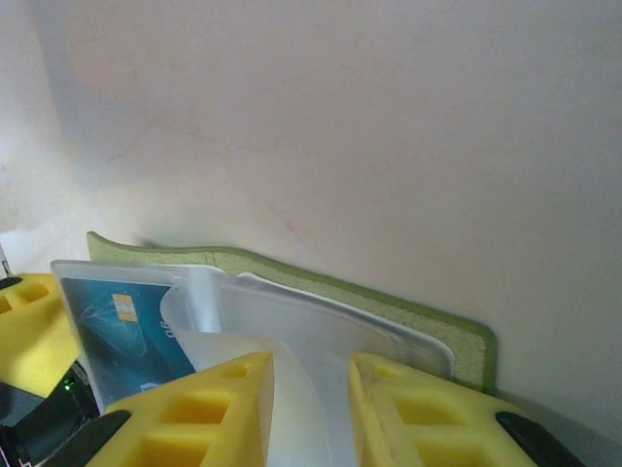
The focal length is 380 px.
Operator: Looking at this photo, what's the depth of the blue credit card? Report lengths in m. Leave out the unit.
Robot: 0.142
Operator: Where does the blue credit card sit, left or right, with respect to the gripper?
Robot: left
